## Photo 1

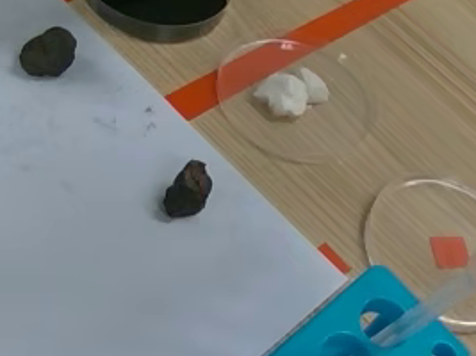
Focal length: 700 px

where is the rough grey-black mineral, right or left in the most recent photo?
left
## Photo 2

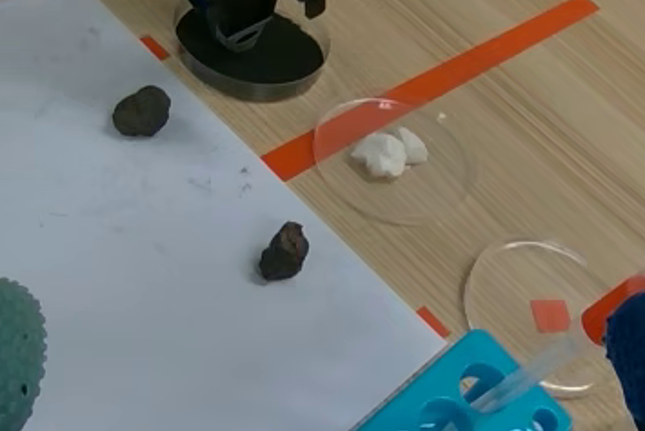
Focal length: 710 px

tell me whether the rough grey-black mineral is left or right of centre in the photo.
left
